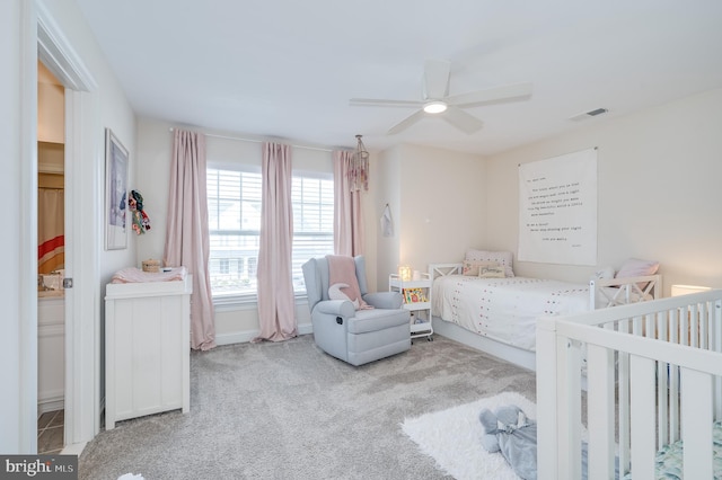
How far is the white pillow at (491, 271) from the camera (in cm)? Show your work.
Edges: (478, 271), (505, 272)
Real size ≈ 33.1 cm
Size in pixels = sqrt((505 - 478)^2 + (272 - 271)^2) = 27 px
Focal length ≈ 330 px
Depth = focal length * real size / size in pixels = 330 * 33.1 / 27 = 404.6 cm
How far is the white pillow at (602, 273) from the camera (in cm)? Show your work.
Edges: (591, 275), (614, 273)
Real size ≈ 22.4 cm
Size in pixels = sqrt((614 - 591)^2 + (275 - 273)^2) = 23 px
Depth = focal length * real size / size in pixels = 330 * 22.4 / 23 = 321.4 cm
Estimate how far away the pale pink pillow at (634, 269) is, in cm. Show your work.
Edges: (617, 270), (659, 266)
Real size ≈ 37.4 cm
Size in pixels = sqrt((659 - 617)^2 + (270 - 266)^2) = 42 px
Depth = focal length * real size / size in pixels = 330 * 37.4 / 42 = 293.9 cm
